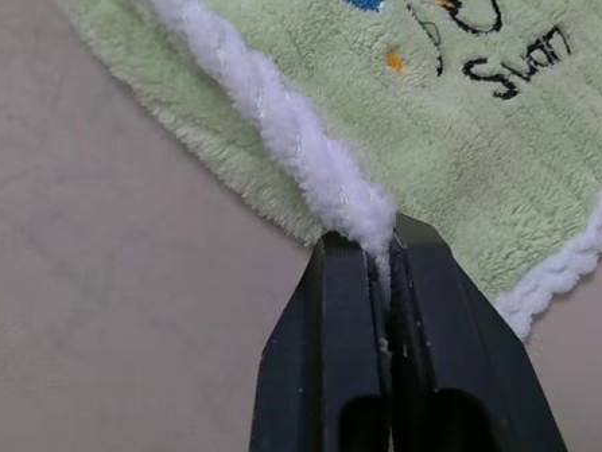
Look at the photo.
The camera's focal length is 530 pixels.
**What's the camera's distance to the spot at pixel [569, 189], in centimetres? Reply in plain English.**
In this image, the depth of the spot at pixel [569, 189] is roughly 13.3 centimetres.

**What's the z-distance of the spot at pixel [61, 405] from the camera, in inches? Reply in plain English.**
Seen from the camera, the spot at pixel [61, 405] lies at a depth of 4.2 inches.

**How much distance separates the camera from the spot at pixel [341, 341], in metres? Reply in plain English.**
From where the picture was taken, the spot at pixel [341, 341] is about 0.063 metres away.

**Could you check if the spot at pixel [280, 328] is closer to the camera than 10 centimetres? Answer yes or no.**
yes

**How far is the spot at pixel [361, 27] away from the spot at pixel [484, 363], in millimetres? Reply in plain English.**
Measured in 3D, the distance from the spot at pixel [361, 27] to the spot at pixel [484, 363] is 93 millimetres.

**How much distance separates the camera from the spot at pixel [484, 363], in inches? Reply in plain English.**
The camera is separated from the spot at pixel [484, 363] by 2.4 inches.

